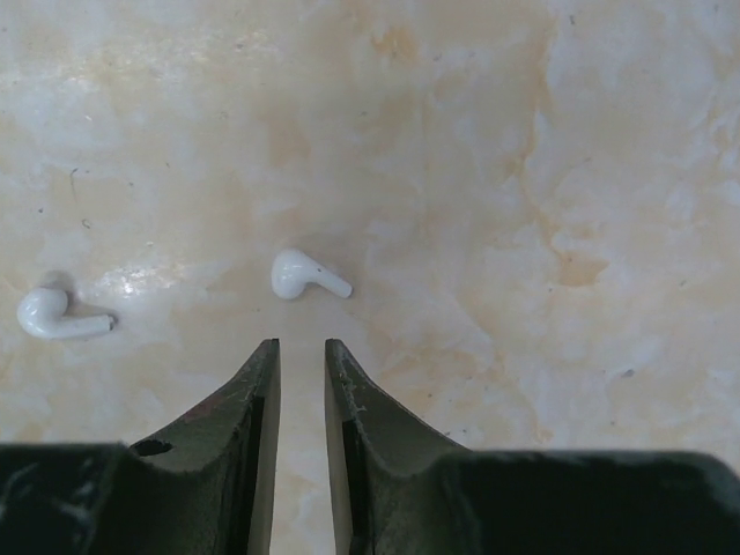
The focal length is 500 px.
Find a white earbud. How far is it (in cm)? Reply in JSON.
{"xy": [41, 309], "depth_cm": 17.5}
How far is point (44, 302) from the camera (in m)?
0.176
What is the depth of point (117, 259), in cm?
18.3
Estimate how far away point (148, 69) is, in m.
0.163
